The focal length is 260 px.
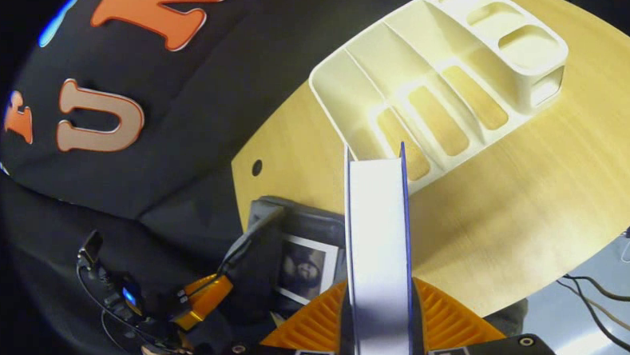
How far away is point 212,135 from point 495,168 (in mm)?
767

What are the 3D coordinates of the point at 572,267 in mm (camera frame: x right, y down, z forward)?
(351, 149, 200)

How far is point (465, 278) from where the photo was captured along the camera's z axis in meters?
0.317

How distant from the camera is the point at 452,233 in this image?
35.1 cm

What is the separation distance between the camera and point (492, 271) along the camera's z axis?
0.290 metres

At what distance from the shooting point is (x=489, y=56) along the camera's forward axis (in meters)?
0.245

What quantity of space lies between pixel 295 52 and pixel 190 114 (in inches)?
13.47

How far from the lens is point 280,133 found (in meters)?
0.748

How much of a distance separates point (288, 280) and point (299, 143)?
384 mm

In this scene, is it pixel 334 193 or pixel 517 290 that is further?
pixel 334 193

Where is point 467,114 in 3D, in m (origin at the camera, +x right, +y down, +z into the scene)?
(0.252, -0.125, 0.368)

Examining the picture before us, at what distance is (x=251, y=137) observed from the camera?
87.2 cm

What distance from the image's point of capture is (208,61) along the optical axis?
0.514 metres

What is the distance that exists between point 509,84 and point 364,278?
33.5 centimetres

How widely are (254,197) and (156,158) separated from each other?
372 millimetres

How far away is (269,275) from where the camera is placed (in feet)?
1.689

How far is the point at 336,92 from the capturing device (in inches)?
16.93

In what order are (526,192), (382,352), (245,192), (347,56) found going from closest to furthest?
(382,352), (526,192), (347,56), (245,192)

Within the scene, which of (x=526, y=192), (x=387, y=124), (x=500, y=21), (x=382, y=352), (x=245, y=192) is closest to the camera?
(x=382, y=352)

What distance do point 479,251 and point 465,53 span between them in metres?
0.372

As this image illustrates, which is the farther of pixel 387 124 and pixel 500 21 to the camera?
pixel 387 124

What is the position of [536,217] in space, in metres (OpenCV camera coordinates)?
(0.310, 0.065, 0.262)

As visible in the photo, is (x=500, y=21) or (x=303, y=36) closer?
(x=500, y=21)
